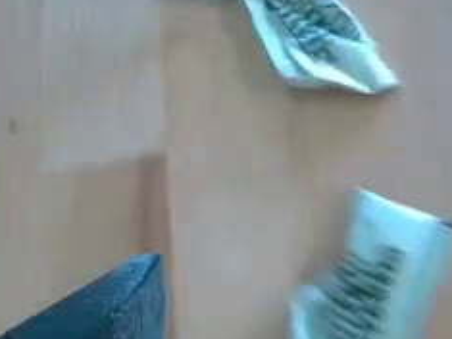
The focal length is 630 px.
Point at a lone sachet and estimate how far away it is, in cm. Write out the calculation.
Position in the image: (370, 311)
Opposite edges: (300, 285), (420, 336)
Size in pixels = √((420 − 300)² + (336 − 285)²) = 130 px
Physical size ≈ 3.5 cm
Depth = focal length × physical size ÷ size in pixels = 630 × 3.5 ÷ 130 = 17.0 cm
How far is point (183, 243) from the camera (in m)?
0.185
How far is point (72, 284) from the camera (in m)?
0.189
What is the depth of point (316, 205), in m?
0.180
